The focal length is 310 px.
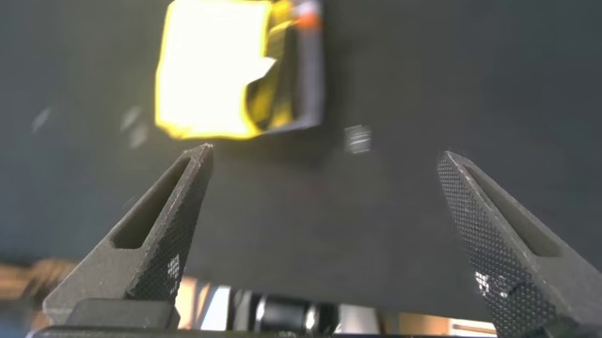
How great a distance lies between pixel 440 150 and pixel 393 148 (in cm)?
4.7

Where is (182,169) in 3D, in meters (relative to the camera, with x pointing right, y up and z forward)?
(-0.043, 0.001, 0.113)

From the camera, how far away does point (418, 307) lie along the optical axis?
29.8cm

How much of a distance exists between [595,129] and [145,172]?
515 mm

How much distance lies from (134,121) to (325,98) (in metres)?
0.292

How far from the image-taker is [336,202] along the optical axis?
13.37 inches

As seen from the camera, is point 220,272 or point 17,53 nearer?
point 220,272

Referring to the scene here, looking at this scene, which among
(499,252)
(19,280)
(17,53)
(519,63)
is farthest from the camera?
(17,53)

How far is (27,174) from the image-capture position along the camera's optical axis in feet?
1.674

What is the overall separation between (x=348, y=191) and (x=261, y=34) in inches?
7.48

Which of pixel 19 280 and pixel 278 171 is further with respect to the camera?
pixel 19 280

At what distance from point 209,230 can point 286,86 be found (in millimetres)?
203

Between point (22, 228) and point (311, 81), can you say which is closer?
point (311, 81)

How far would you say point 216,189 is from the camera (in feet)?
1.284

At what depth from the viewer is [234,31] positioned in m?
0.324

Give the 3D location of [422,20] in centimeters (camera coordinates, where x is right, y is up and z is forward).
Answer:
(13.9, 17.2, 34.1)

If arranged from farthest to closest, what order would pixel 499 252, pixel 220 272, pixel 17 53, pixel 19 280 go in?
pixel 17 53 → pixel 19 280 → pixel 220 272 → pixel 499 252

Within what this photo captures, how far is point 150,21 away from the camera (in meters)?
0.482

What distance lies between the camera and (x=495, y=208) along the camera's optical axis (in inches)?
3.76

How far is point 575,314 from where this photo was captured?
65mm

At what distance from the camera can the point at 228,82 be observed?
31.4 cm

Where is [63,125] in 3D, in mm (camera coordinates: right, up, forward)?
(-390, 78, 501)

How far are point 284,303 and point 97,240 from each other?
0.967 feet
